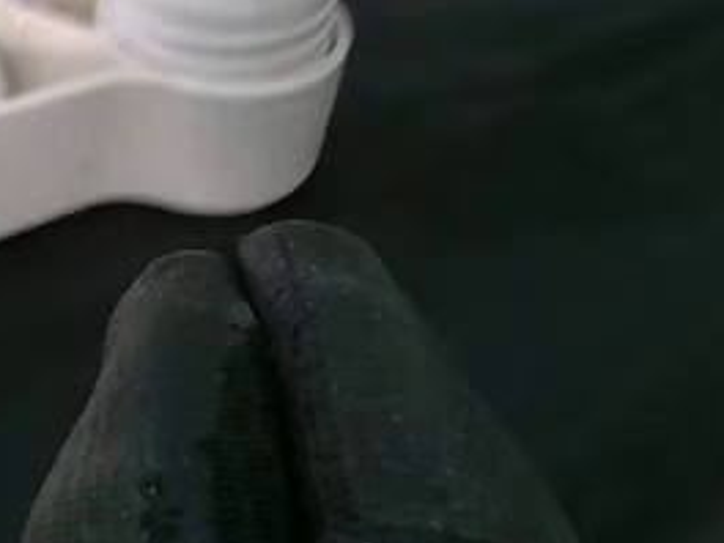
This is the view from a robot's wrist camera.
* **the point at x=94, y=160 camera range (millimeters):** 227
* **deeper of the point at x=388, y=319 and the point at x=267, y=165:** point at x=267, y=165
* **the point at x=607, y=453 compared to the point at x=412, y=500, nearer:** point at x=412, y=500
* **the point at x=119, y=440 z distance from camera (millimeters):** 69
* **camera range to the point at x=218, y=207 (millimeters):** 247
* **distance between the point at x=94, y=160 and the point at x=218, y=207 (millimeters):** 32
